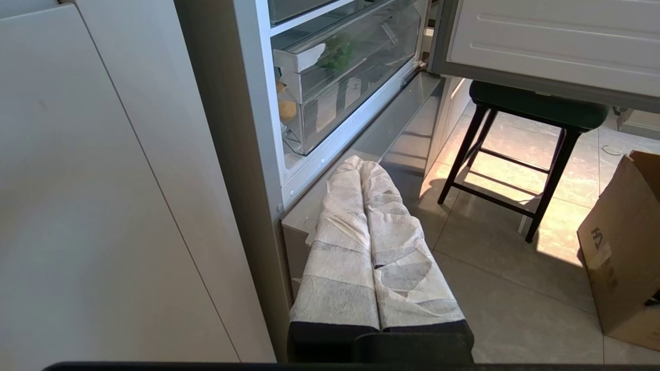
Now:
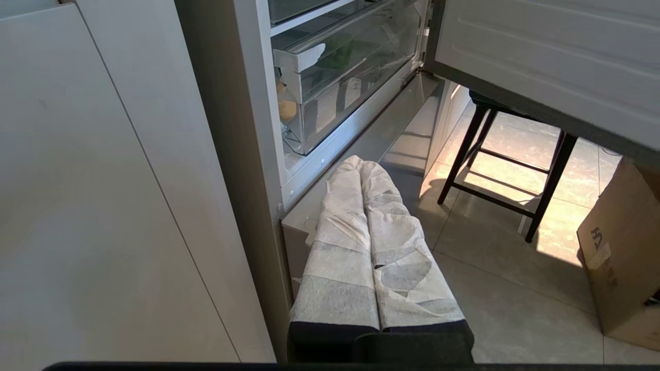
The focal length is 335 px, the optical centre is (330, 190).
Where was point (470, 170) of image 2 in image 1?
[470, 170]
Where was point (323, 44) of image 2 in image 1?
[323, 44]
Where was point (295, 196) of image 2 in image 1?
[295, 196]
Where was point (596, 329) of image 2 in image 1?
[596, 328]
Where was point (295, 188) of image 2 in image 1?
[295, 188]
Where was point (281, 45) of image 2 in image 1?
[281, 45]
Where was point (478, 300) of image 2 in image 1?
[478, 300]
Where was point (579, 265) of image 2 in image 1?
[580, 265]
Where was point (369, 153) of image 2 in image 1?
[369, 153]
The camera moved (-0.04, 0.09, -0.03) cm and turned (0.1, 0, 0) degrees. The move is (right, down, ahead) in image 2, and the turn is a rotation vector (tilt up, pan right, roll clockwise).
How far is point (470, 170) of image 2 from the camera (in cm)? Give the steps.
Same point in image 1: (470, 170)
Lens distortion: small
Without the rotation = (470, 170) rotated by (-0.1, 0, 0) degrees = (470, 171)
Disparity in y = 171 - 170 = 1 px, too small to triangulate
Estimated depth ≈ 169.5 cm
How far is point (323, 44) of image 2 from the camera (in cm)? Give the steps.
Same point in image 1: (323, 44)
Lens distortion: small
Without the rotation = (323, 44) rotated by (-0.1, 0, 0) degrees = (323, 45)
Disparity in y = 45 - 44 = 1 px, too small to triangulate
Estimated depth ≈ 39.7 cm
